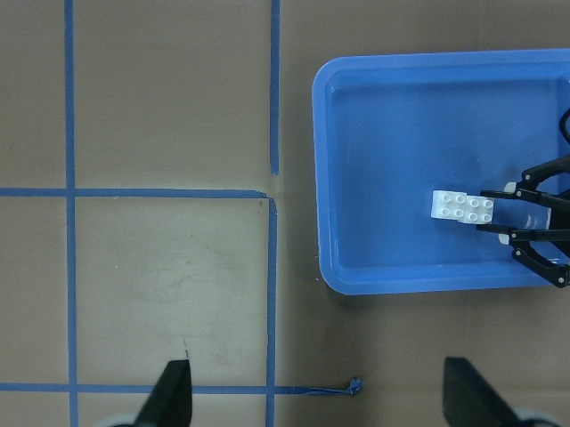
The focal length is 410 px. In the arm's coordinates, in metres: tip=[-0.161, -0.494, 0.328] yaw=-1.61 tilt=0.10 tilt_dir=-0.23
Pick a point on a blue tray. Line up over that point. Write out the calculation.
Blue tray: at (411, 126)
Where the gripper would land: (294, 259)
Error right in the picture: about 0.141 m
Error up in the picture: about 0.156 m
Picture right, in the arm's axes = (cos(yaw), sin(yaw)) = (cos(-1.61), sin(-1.61)) = (-0.039, -0.999)
Picture up, in the arm's axes = (-sin(yaw), cos(yaw)) = (0.999, -0.039)
Move = error right * picture right + error up * picture up = 0.141 * (-0.039, -0.999) + 0.156 * (0.999, -0.039) = (0.150, -0.147) m
Goal = tip + move = (-0.161, -0.494) + (0.150, -0.147) = (-0.011, -0.641) m
Distance to move = sqrt(0.150^2 + (-0.147)^2) = 0.210 m
Lined up before the move (within 0.02 m)? 0.210 >= 0.02, so no
